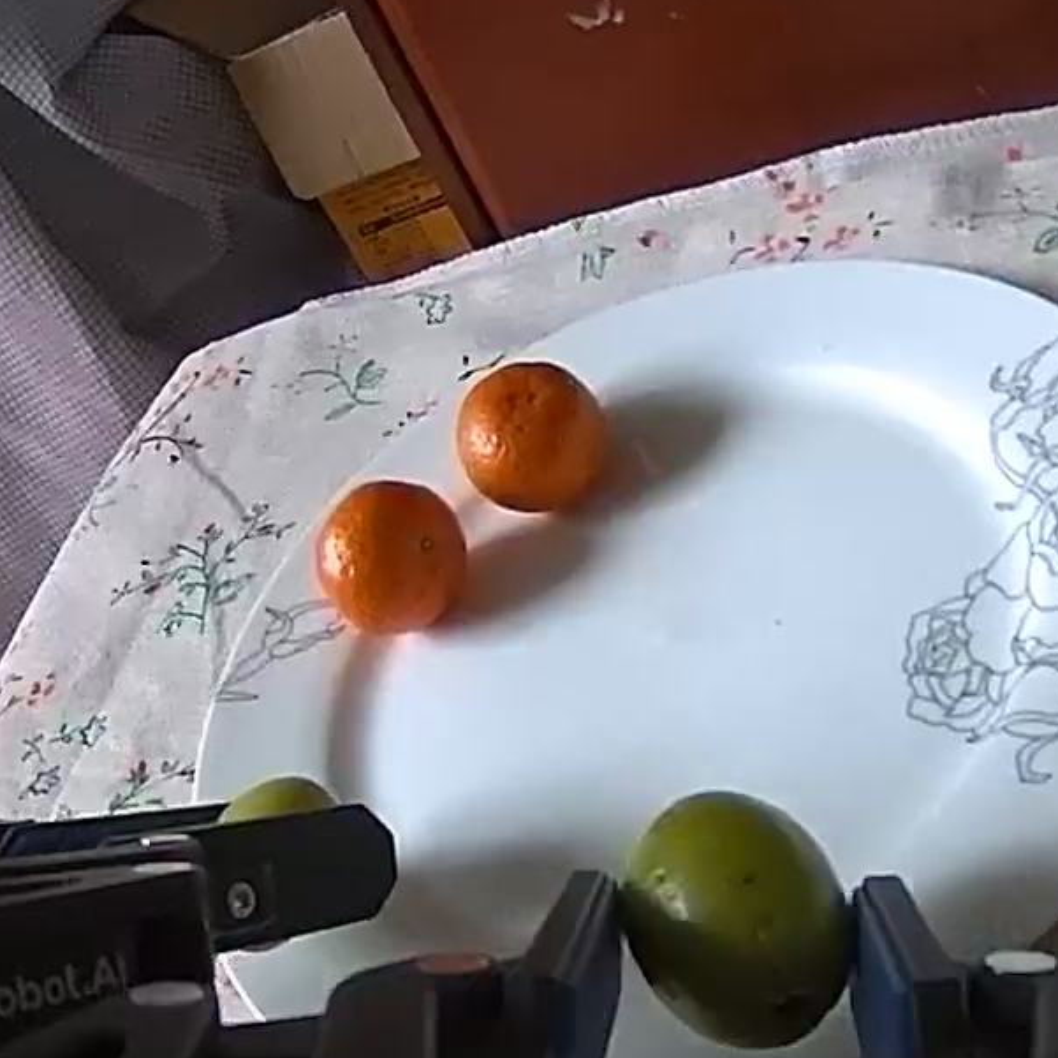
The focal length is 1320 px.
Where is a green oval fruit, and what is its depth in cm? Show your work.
Location: (729, 903)
Edge pixels: (647, 829), (828, 1010)
Size in pixels = sqrt((828 - 647)^2 + (1010 - 829)^2) = 256 px
Physical size: about 2.8 cm
Distance = focal length * physical size / size in pixels = 1320 * 2.8 / 256 = 14.4 cm
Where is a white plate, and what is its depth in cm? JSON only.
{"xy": [886, 569], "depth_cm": 24.7}
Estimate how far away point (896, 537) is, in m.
0.251
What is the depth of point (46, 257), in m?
0.477
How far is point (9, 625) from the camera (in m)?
0.584
